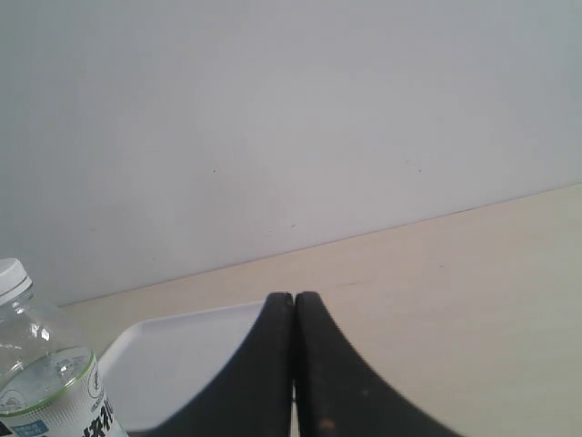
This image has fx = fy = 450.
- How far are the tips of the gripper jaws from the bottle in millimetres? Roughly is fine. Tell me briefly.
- Looks like 234 millimetres.
